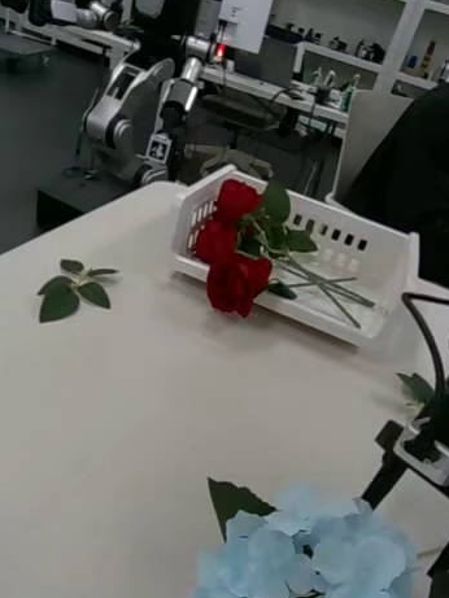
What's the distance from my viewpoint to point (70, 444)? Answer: 47.0 cm.
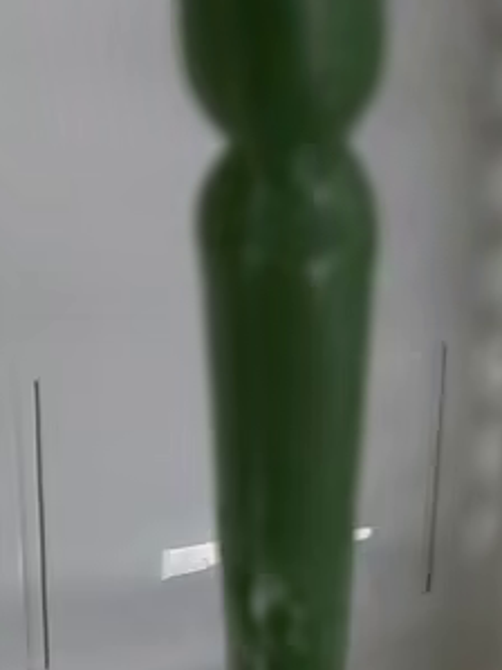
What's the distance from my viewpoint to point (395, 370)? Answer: 23.0 cm.
